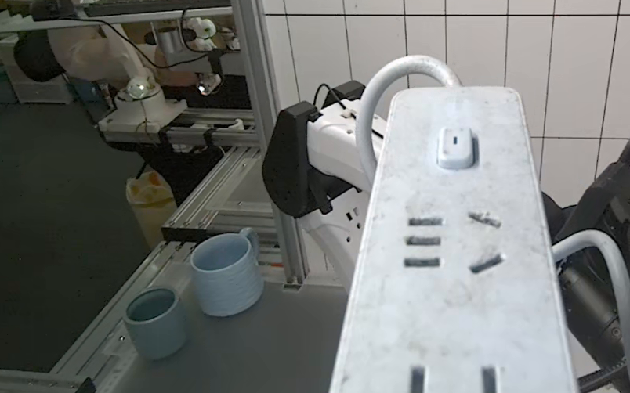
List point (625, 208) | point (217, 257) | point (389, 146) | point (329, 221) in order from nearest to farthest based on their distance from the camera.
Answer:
point (389, 146) < point (625, 208) < point (329, 221) < point (217, 257)

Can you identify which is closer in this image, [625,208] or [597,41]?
[625,208]

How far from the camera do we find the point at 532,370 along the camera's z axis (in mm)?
87

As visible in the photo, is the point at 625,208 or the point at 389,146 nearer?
the point at 389,146

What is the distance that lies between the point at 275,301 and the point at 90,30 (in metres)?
0.89

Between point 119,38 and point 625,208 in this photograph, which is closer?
point 625,208

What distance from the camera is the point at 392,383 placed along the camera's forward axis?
91mm

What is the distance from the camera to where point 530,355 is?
8.9 centimetres

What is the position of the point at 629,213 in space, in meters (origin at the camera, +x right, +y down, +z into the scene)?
(0.203, 0.011, 0.303)

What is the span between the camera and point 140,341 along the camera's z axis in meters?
0.85

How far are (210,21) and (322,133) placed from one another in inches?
20.83

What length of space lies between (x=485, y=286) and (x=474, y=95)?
0.253 feet

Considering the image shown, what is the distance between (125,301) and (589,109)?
2.649 ft

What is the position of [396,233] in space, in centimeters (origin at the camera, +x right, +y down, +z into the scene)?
(2.0, 0.8, 12.1)

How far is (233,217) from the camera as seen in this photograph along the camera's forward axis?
1.13m

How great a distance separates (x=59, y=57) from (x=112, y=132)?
24.2cm

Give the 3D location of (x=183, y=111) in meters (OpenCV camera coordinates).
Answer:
(-0.317, -0.210, 1.501)

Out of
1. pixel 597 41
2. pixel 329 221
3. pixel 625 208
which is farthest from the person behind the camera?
pixel 597 41

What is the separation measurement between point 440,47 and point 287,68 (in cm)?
22.3

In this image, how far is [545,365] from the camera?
0.09 m

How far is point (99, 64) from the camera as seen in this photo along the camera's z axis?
4.877 ft

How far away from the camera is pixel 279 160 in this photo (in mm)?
580

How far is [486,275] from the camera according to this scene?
0.10 meters
